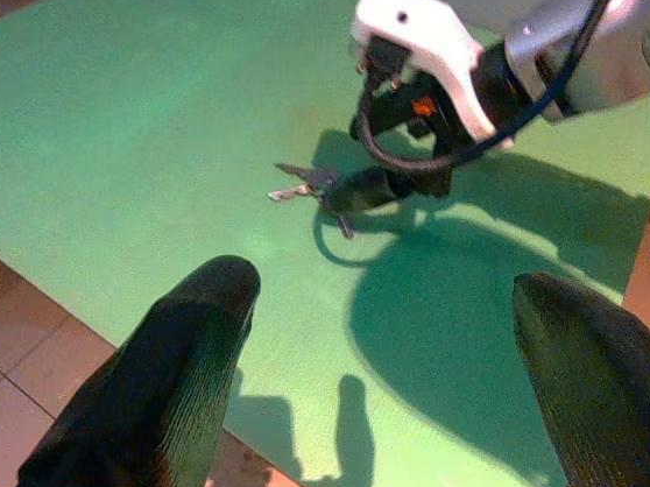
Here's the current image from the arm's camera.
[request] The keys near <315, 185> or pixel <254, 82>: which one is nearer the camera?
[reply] The keys near <315, 185>
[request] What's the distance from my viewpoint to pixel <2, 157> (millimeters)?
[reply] 350 mm
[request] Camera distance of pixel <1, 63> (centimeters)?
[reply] 42 cm
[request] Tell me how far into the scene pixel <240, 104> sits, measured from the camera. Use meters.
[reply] 0.39 m
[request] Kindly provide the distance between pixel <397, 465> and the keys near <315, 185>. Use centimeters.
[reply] 19 cm
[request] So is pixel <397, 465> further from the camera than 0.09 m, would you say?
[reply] Yes
